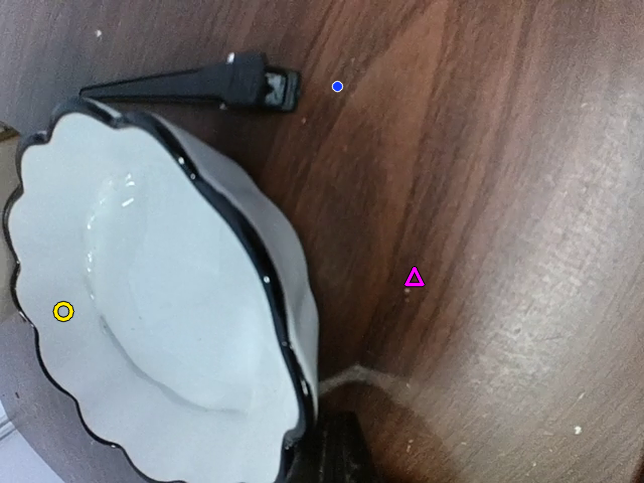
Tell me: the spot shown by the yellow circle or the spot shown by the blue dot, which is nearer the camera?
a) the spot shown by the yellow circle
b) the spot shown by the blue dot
b
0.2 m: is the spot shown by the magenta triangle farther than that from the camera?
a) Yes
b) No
b
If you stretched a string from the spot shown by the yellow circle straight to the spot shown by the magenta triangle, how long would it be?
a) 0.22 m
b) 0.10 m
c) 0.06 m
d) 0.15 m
d
